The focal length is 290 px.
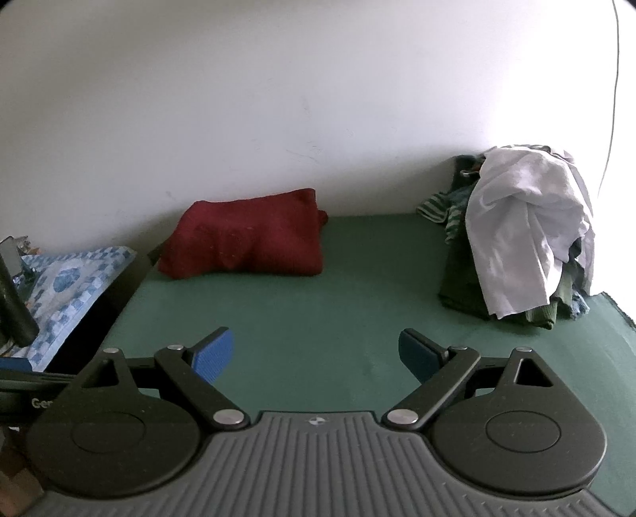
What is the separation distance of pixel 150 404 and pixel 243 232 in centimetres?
35.7

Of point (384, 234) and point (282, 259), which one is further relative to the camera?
point (384, 234)

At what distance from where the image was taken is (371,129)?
0.51 meters

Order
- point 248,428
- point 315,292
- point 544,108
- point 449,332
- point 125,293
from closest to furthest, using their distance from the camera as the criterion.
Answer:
point 248,428 → point 449,332 → point 315,292 → point 544,108 → point 125,293

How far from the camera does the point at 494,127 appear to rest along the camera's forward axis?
50.2 centimetres

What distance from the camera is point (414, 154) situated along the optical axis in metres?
0.54

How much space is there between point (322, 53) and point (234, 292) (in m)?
0.43

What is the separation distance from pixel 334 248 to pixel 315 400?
0.28 meters

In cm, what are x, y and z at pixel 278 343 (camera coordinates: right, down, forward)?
(-4.2, 9.4, 30.3)

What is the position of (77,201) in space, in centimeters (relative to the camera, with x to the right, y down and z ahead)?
(-58.9, -13.3, 53.0)

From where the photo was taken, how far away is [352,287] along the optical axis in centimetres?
38.7

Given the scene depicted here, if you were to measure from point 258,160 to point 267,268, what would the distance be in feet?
0.78

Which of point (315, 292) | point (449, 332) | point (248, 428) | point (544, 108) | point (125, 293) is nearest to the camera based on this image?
point (248, 428)

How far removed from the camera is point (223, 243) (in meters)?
0.39

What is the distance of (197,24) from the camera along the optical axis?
37.9cm

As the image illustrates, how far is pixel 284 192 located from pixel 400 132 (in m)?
0.26

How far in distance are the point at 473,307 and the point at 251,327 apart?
269mm

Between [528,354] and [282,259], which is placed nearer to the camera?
[528,354]

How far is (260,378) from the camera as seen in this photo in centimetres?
26.3

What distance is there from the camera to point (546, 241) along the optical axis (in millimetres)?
298

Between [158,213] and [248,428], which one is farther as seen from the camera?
[158,213]

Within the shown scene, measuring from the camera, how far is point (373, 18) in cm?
39.5

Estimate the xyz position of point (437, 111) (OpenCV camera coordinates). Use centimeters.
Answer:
(23.6, -28.3, 49.0)
